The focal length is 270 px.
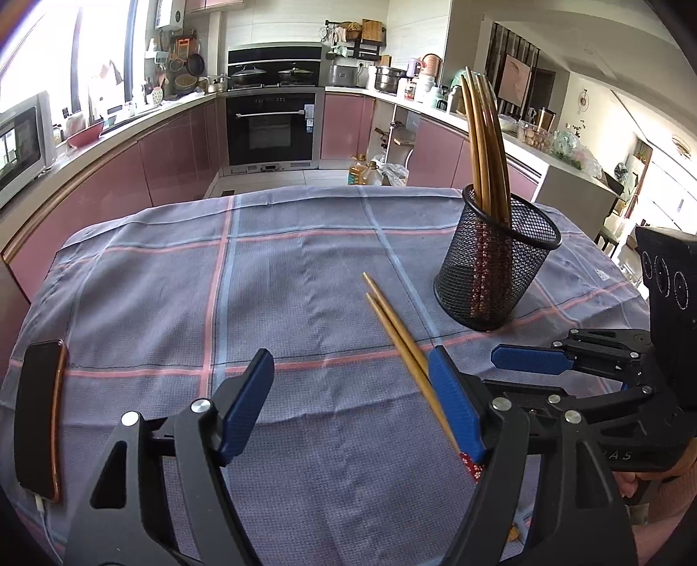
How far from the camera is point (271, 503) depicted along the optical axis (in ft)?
0.337

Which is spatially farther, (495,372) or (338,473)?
(495,372)

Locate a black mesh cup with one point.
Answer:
(497, 261)

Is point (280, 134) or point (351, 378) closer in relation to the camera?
point (351, 378)

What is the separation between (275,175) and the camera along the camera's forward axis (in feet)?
7.109

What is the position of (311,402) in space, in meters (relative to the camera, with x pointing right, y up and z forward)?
(-0.024, -0.075, 0.153)

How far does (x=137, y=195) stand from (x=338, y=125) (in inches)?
72.05

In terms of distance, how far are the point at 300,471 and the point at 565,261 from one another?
0.421m

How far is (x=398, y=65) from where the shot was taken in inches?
70.85

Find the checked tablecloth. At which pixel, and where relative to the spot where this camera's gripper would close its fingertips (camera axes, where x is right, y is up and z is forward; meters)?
(153, 283), offset (-0.185, 0.033, 0.071)

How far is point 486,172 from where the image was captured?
186 millimetres

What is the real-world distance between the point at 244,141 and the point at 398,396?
240.4 cm

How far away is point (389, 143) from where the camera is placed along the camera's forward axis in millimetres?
1637

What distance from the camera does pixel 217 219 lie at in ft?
0.933

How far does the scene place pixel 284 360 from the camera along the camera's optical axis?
6.76 inches

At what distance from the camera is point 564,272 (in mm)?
288

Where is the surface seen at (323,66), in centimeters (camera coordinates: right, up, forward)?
(-26.2, 204.6, 193.1)

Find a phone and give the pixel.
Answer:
[39,418]

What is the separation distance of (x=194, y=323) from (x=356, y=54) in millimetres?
2921

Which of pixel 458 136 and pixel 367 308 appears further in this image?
pixel 458 136
